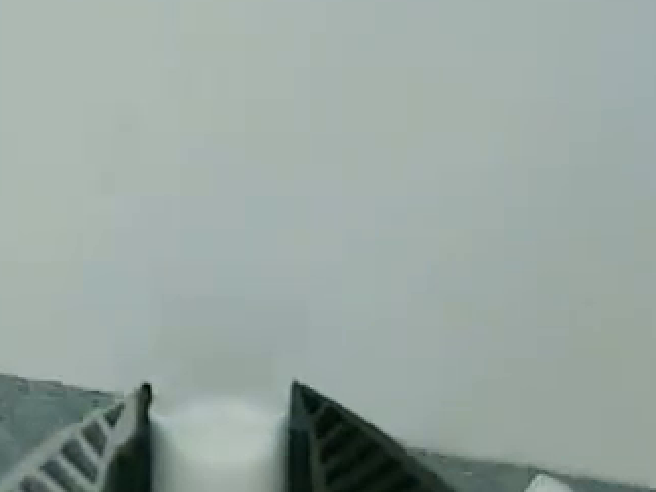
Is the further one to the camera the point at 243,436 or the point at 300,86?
the point at 300,86

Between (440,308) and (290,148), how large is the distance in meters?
0.152

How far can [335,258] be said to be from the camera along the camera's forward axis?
56.2 cm

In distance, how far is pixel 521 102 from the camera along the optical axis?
51.3 centimetres

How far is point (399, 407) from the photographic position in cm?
63.7

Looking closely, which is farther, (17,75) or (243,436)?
(17,75)

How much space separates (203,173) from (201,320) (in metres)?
0.108

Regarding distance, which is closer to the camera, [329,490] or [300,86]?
[329,490]

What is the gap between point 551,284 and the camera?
586 mm

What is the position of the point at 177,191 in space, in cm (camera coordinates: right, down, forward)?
(-8.9, -3.2, 53.2)

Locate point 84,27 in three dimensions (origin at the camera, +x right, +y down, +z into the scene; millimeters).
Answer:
(-126, -113, 470)

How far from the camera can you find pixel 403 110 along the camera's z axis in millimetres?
510

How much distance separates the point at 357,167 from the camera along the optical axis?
53.2 centimetres

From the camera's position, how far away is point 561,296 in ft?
1.939

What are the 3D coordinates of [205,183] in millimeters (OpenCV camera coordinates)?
(-72, -37, 530)

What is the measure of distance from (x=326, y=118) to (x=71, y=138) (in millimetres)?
144

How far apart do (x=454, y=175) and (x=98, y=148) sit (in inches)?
8.12

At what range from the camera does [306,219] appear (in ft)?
1.801

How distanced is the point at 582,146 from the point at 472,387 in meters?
0.192

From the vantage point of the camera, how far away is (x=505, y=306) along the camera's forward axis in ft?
1.947

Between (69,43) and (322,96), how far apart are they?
0.449 ft
